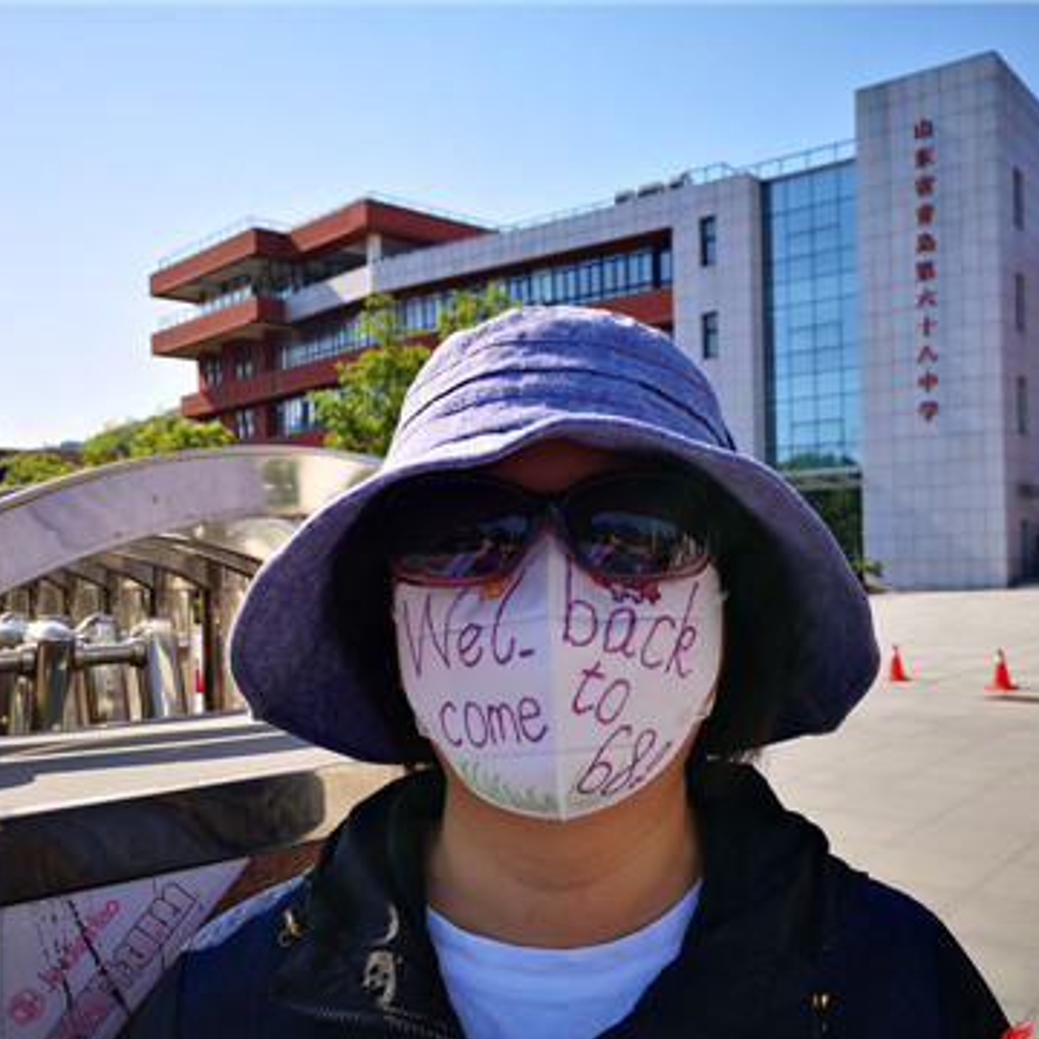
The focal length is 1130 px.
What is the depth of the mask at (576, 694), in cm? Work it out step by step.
Edges: (396, 659), (722, 659)
Real span ≈ 13.9 cm
Span in the image = 722 - 396 = 326 px
Depth = focal length · real span / span in the image = 1130 · 13.9 / 326 = 48.2 cm
